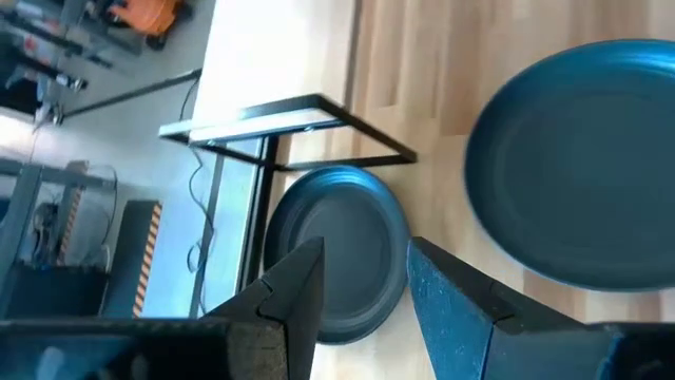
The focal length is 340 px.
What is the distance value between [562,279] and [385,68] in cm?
29.7

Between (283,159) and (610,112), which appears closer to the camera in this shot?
(610,112)

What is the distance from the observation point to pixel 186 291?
1920 mm

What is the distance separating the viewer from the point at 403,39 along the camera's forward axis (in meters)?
0.42

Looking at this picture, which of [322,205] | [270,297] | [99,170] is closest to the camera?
[270,297]

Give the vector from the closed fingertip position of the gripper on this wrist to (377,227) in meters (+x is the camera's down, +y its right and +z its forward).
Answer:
(0.019, 0.031, 0.268)

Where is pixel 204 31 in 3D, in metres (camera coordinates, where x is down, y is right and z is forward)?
(-1.156, -0.971, 2.426)

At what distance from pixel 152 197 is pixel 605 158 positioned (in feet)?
8.37

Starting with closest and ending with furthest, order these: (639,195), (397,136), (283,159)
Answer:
(639,195), (397,136), (283,159)

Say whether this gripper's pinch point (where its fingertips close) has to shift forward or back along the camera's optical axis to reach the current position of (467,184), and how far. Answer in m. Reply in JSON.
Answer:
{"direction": "forward", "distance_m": 0.200}

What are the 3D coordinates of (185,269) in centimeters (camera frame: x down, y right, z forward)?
(44.4, -89.3, 196.4)

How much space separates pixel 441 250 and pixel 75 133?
4357 mm

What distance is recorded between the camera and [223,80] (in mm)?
348

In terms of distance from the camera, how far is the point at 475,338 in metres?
0.07

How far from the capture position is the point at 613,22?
297 mm

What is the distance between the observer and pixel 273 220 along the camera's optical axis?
1.433 feet

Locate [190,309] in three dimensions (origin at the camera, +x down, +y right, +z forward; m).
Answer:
(0.642, -0.821, 1.867)

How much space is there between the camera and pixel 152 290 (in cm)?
210.8

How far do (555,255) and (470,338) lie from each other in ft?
0.82

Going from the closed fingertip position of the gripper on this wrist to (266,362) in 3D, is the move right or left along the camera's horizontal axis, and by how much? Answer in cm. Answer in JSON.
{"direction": "left", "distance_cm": 2.0}

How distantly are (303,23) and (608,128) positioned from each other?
0.27 meters

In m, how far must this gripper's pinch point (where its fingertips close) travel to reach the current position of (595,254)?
0.24

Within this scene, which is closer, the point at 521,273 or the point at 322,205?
the point at 521,273

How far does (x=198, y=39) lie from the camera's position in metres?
2.44

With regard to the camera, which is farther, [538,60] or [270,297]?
[538,60]

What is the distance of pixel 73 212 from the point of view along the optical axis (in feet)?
9.42

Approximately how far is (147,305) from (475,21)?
2366 mm
